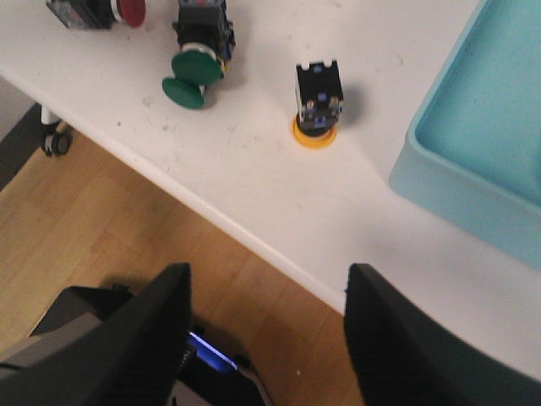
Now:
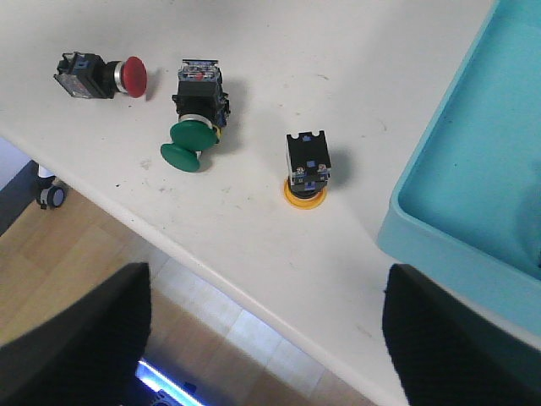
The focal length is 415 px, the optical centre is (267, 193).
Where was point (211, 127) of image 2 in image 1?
[215, 59]
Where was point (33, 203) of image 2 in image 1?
[38, 150]
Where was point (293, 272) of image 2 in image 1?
[301, 213]
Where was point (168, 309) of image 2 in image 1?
[177, 255]
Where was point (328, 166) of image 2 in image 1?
[340, 99]
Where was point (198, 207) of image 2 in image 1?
[202, 146]
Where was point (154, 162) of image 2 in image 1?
[155, 99]
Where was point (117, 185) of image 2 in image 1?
[119, 124]
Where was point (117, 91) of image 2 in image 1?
[114, 21]
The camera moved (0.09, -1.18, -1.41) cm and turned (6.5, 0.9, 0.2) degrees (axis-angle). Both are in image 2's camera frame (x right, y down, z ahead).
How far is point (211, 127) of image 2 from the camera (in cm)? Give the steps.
Same point in image 1: (215, 59)
Lens distortion: small
With the camera's turn undone = (215, 59) rotated by (-6.5, -0.9, -0.2) degrees = (210, 109)
Disparity in y = 109 − 127 = -18 px
Pixels from centre = 109 − 193 = -84 px
Depth = (focal length × move down − pixels from centre × move ahead) ÷ disparity = (415 × (-1.18) − (-84) × (-1.41)) ÷ (-18) = (-489.7 − 118.44) ÷ (-18) = -608.14 ÷ (-18) = 33.8 cm
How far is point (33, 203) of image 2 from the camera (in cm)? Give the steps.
Same point in image 1: (38, 150)
Lens distortion: small
With the camera's turn undone = (38, 150) rotated by (-6.5, -0.9, -0.2) degrees = (31, 198)
Disparity in y = 198 − 203 = -5 px, too small to triangulate
Depth ≈ 117.2 cm
